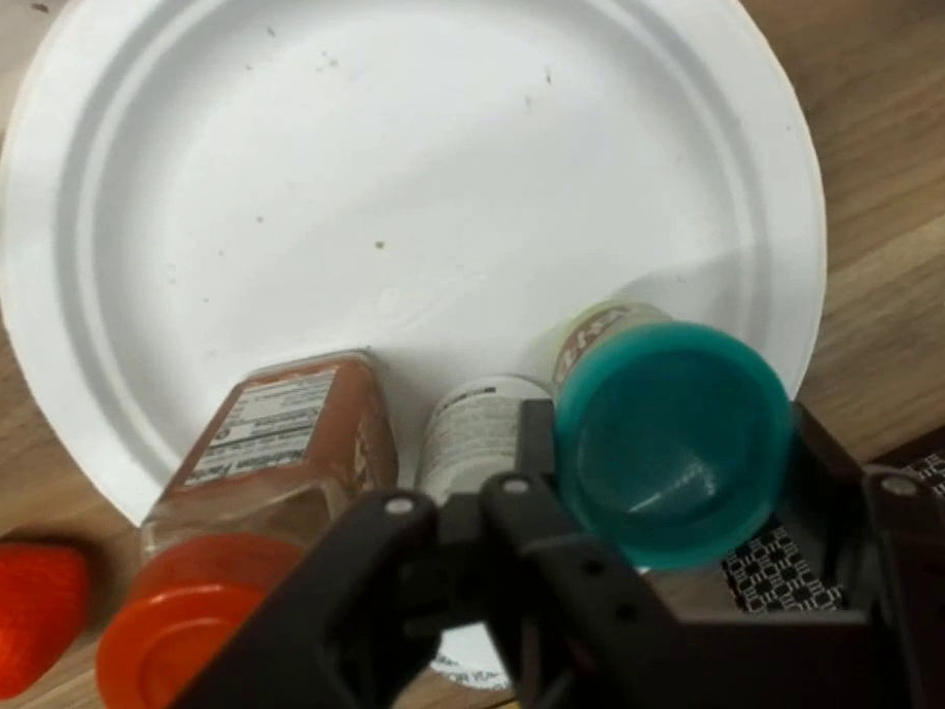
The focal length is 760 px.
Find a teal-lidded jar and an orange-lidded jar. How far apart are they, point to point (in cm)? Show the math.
Teal-lidded jar: at (670, 396), depth ~ 15.8 cm
Orange-lidded jar: at (290, 453), depth ~ 16.7 cm
Difference in the image plane ~ 8.3 cm
Depth difference = 16.7 - 15.8 = 0.9 cm
Distance = sqrt(difference in the image plane**2 + depth difference**2) = sqrt(8.3**2 + 0.9**2) = 8.3 cm
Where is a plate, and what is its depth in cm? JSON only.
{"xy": [382, 160], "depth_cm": 20.7}
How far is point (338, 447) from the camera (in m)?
0.173
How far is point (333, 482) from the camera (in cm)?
16.2
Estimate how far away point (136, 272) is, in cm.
21.0
